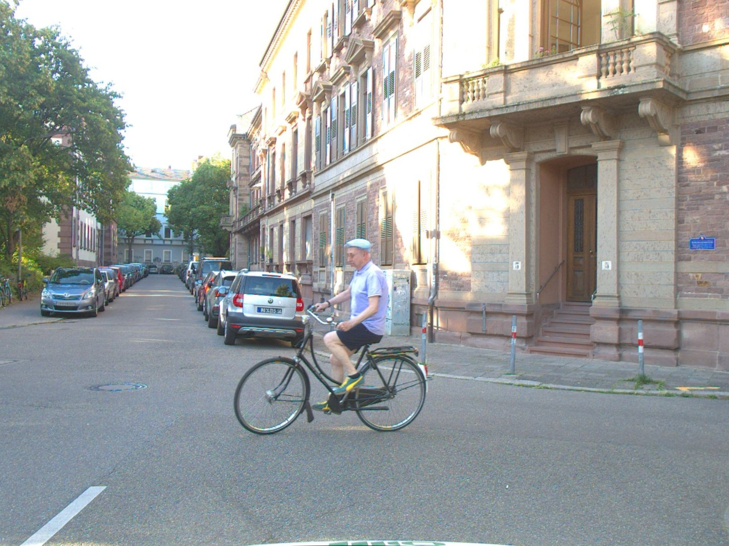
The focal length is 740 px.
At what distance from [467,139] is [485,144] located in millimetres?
578

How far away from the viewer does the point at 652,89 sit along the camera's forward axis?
12.8m

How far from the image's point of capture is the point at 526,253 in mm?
15467

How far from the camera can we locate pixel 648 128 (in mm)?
13817

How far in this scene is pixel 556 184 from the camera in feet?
53.1

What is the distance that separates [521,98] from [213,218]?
211 ft

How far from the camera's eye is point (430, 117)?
18.0m

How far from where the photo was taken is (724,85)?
13.0m

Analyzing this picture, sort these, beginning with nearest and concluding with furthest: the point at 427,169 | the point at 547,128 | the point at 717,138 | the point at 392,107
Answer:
the point at 717,138 < the point at 547,128 < the point at 427,169 < the point at 392,107

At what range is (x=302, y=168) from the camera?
111 ft

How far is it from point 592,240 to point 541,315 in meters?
2.04

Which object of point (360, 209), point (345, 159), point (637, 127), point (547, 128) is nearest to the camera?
point (637, 127)

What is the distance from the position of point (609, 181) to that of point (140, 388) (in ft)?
31.2

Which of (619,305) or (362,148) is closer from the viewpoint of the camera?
(619,305)

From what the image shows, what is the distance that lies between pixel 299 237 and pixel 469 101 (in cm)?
1954

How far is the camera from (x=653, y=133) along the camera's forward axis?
13.7m

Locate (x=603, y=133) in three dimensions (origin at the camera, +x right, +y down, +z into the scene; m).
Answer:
(4.54, -2.52, 14.03)

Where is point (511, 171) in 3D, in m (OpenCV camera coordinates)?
(3.13, -2.06, 15.69)

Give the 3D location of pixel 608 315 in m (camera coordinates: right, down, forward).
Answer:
(4.66, 0.78, 14.16)

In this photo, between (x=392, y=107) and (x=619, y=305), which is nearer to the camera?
(x=619, y=305)

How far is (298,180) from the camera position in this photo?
113ft

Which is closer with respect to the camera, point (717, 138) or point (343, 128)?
point (717, 138)

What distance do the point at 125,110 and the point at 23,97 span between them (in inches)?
170
